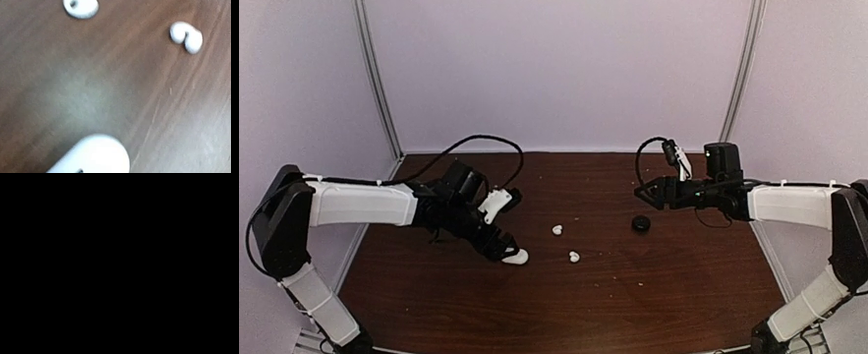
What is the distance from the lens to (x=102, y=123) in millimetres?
167

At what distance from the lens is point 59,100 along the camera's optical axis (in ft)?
0.544

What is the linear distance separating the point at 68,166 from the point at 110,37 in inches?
4.13

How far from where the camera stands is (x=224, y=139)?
0.185m

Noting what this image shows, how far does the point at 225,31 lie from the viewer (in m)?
0.217

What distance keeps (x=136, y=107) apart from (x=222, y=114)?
3.16 inches

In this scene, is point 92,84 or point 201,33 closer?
point 92,84

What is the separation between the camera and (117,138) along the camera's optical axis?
16.7 centimetres

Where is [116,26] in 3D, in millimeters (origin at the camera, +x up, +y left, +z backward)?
(49, -2, -191)

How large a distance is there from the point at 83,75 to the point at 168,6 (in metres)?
0.106

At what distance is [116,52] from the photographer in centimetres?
18.5

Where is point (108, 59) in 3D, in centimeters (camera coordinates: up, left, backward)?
(2.1, 0.5, -18.2)

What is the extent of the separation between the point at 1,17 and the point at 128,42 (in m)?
0.108

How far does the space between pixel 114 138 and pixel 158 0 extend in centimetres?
13.2

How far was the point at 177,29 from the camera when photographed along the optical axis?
19.3 centimetres

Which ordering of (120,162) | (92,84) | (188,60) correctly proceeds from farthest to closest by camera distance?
(188,60), (92,84), (120,162)

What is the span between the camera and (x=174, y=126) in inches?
7.02

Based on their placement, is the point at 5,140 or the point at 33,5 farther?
the point at 33,5

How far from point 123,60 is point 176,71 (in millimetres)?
46

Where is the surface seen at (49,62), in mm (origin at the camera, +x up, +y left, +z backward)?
(18, 49, -172)

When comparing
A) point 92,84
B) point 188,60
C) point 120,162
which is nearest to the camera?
point 120,162

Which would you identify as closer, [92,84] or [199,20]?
[92,84]

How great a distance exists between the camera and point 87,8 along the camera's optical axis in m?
0.179
